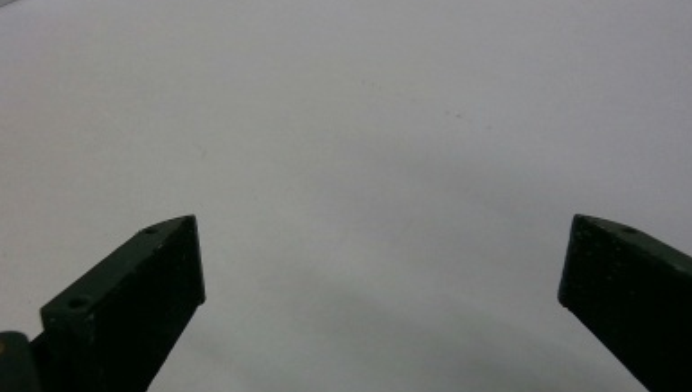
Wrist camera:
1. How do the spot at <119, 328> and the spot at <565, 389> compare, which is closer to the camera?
spot at <119, 328>
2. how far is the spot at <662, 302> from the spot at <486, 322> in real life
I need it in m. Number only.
0.061
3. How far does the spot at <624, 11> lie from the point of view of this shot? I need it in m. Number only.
0.228
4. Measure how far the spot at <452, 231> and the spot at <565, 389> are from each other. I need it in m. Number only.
0.060
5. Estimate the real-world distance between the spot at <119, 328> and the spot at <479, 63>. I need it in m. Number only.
0.200
